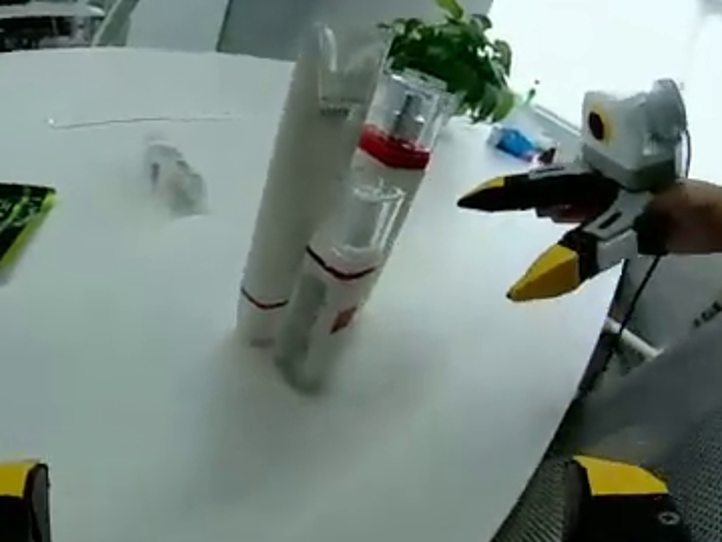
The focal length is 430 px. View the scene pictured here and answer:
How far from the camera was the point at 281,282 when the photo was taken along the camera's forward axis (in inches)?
8.74

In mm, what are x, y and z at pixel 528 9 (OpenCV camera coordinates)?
(1047, -1539, 2044)

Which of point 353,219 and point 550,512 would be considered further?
point 550,512

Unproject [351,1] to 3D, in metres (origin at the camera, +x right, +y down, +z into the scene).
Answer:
(-0.009, -1.947, 2.632)

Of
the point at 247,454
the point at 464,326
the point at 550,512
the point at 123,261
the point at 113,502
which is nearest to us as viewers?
the point at 113,502

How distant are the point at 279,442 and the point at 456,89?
37.31 inches

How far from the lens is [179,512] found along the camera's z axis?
0.150 metres

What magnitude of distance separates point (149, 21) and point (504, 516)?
10.116 ft

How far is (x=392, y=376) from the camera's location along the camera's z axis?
27.1cm

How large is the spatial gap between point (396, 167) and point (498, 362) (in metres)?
0.185

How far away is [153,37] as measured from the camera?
232.5 centimetres

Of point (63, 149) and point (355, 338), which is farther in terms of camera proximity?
point (63, 149)

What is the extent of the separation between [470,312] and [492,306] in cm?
3.6

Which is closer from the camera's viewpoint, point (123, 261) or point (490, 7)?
point (123, 261)

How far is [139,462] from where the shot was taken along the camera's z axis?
0.527 feet

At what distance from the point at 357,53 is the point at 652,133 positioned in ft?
0.706

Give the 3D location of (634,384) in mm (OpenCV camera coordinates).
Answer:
(218, 86, 275)

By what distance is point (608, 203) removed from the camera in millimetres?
291

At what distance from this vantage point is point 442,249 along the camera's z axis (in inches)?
17.89

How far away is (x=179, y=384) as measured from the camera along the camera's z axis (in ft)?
0.675

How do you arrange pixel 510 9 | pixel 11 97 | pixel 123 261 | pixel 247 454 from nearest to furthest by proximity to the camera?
pixel 247 454 → pixel 123 261 → pixel 11 97 → pixel 510 9

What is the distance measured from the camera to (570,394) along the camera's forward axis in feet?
1.060

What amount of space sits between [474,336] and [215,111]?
50.1 centimetres
